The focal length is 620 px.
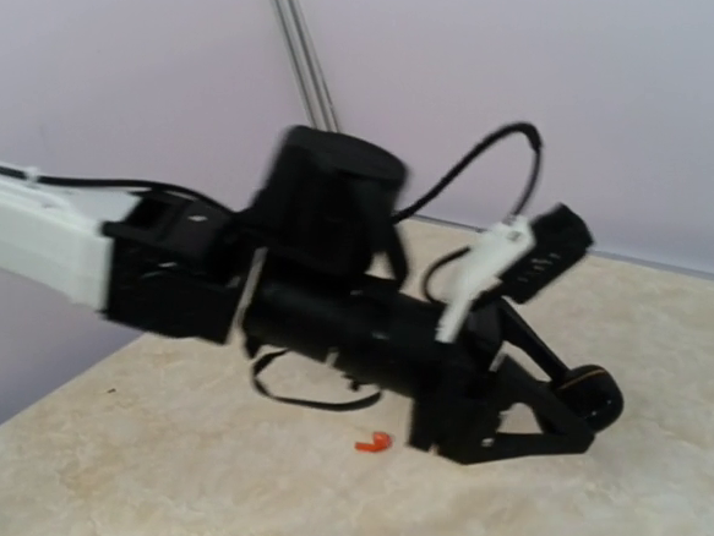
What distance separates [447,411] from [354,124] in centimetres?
72.3

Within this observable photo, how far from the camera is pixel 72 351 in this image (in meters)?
0.814

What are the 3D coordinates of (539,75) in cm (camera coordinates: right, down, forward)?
(20.7, -21.8, 67.7)

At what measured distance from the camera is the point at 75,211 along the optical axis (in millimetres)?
317

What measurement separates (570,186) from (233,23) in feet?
1.758

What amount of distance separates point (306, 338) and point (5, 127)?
0.585m

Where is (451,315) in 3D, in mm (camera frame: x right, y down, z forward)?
(51, 26, 338)

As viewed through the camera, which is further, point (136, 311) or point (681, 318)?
point (681, 318)

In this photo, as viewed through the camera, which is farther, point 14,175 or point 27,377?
point 27,377

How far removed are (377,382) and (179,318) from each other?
4.51 inches

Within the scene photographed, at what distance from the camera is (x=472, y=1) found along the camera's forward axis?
2.273 ft

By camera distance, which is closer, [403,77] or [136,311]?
[136,311]

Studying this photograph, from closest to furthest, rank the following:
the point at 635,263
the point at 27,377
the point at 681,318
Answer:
the point at 681,318 < the point at 635,263 < the point at 27,377

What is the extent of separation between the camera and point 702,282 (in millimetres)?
592

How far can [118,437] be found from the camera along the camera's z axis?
63.2 cm

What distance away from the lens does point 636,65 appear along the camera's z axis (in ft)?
1.911

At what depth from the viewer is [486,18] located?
690 millimetres

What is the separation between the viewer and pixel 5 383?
0.758 m

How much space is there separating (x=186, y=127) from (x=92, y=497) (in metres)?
0.526

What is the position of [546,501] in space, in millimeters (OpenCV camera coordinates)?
(138, 168, 426)

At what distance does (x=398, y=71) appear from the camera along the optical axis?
84.3 cm

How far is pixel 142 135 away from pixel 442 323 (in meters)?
0.631

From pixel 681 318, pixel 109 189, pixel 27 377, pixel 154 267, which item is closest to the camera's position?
pixel 154 267
